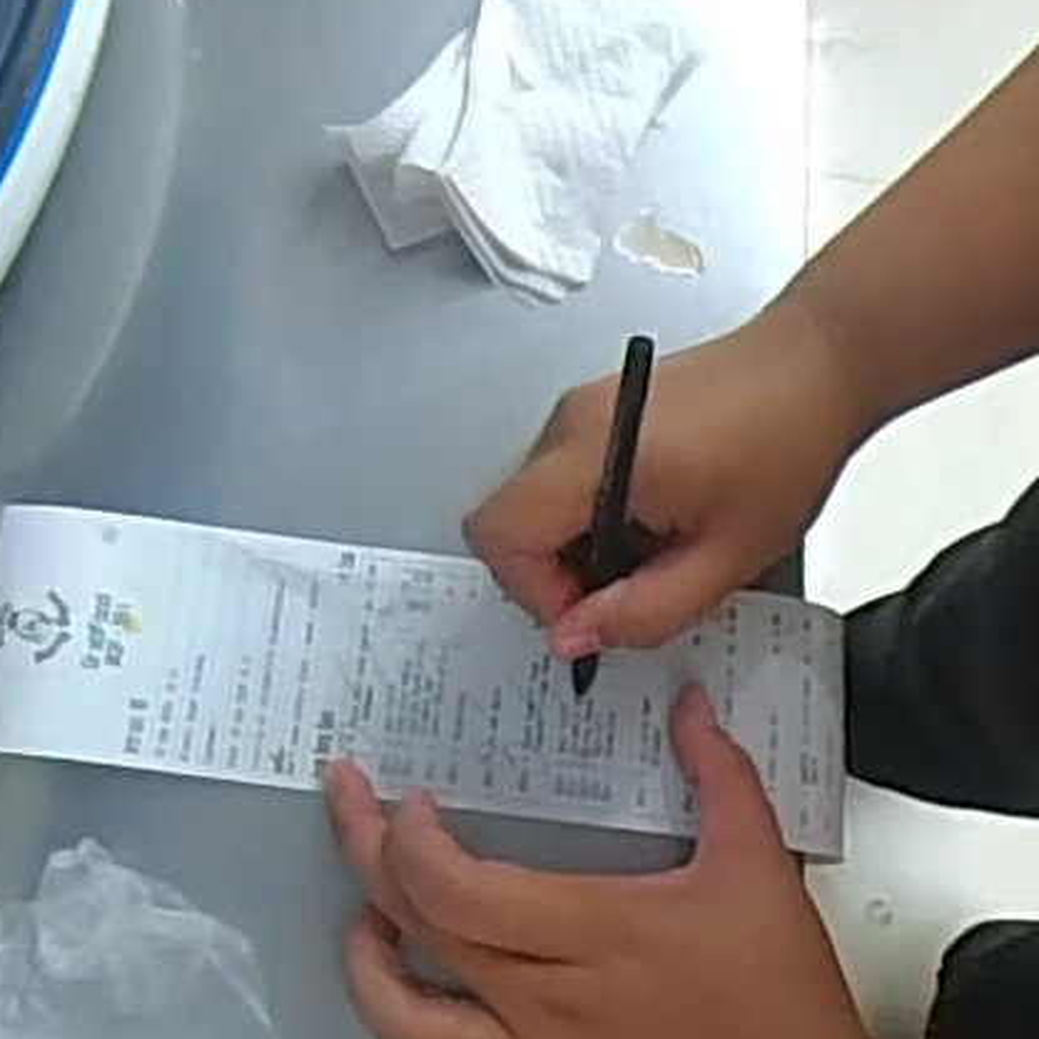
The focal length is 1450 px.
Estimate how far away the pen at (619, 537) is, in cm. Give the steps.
Edges: (655, 356), (571, 682)
True span across the line of sight ≈ 9.6 cm
Span in pixels = √((655 − 571)² + (682 − 356)²) = 337 px
Depth = focal length × true span ÷ span in pixels = 1450 × 9.6 ÷ 337 = 41.3 cm
